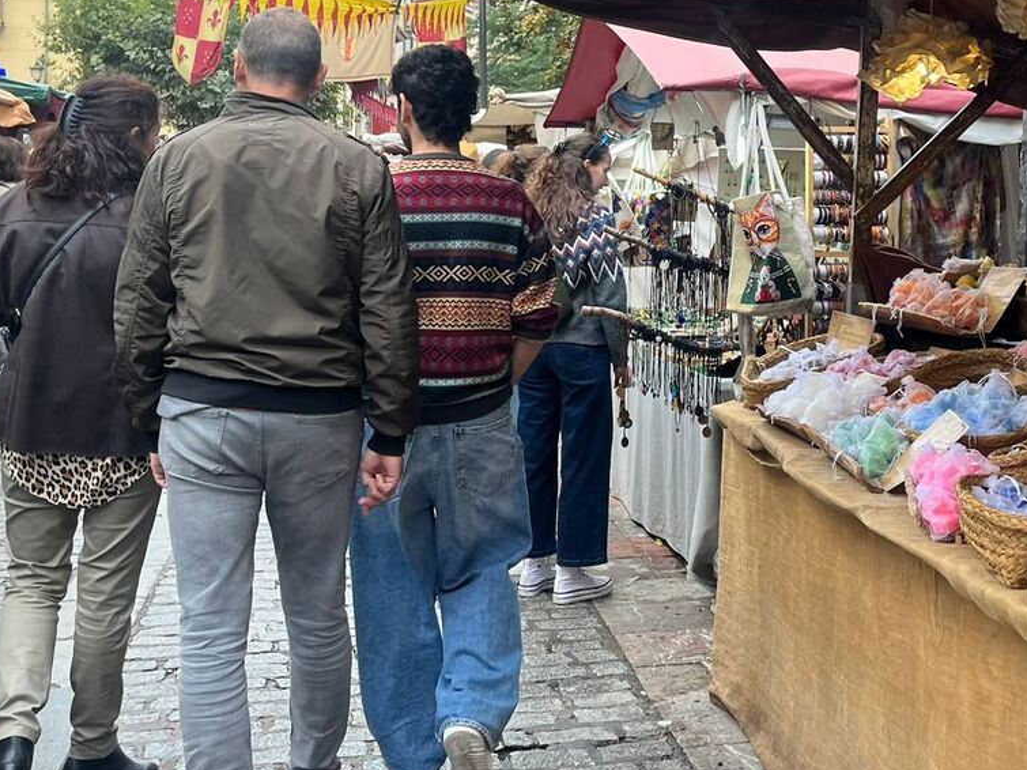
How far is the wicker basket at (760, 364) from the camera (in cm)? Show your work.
Edge pixels: (737, 397), (826, 333)
Real span ≈ 41.5 cm
Span in the image = √((826 − 737)² + (397 − 333)²) = 110 px
Focal length ≈ 1350 px
Distance from the camera = focal length × real span / span in the image = 1350 × 41.5 / 110 = 509.3 cm
